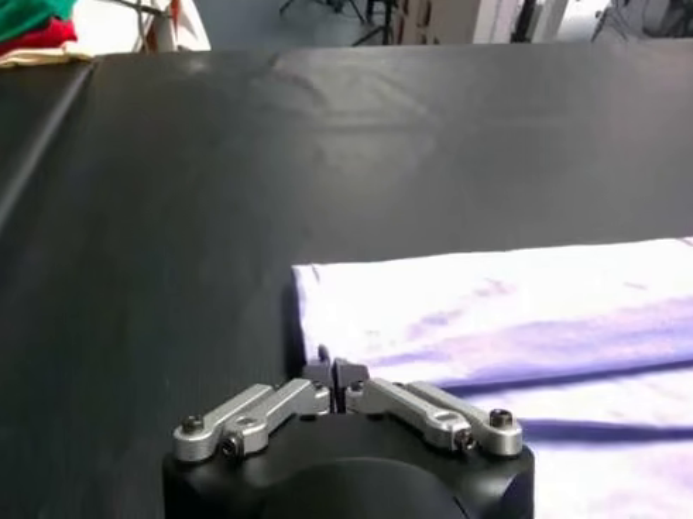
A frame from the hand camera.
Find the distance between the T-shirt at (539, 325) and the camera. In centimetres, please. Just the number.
27.0

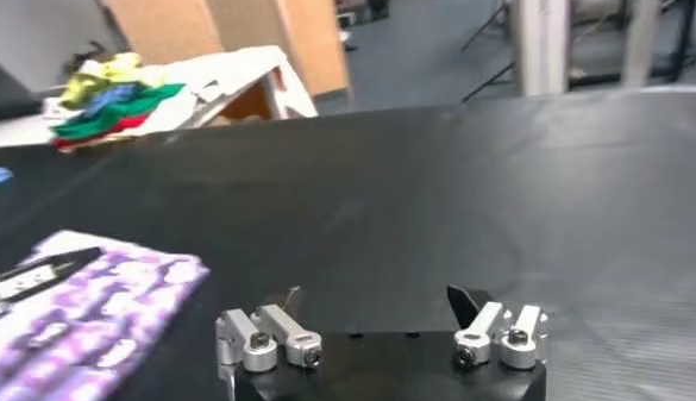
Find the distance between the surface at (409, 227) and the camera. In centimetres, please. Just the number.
39.7

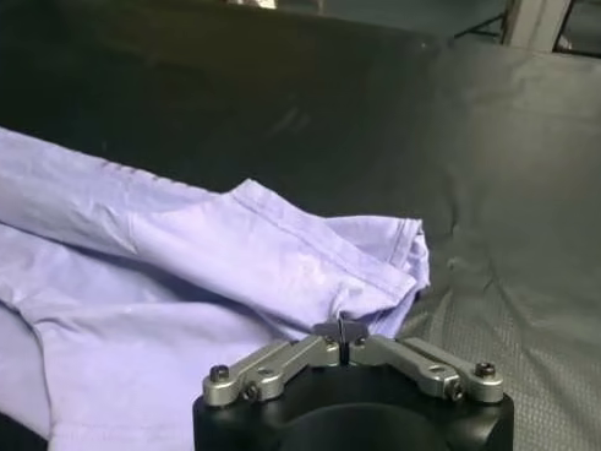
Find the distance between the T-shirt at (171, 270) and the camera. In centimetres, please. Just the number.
27.3

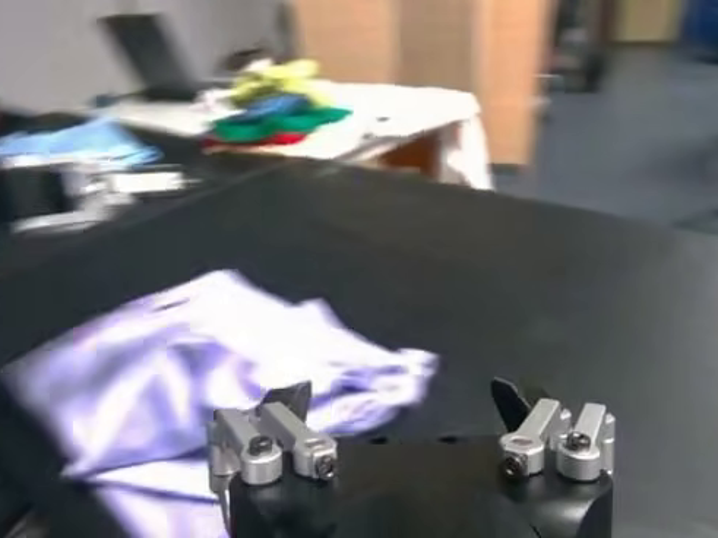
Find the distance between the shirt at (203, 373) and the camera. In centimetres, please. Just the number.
34.2

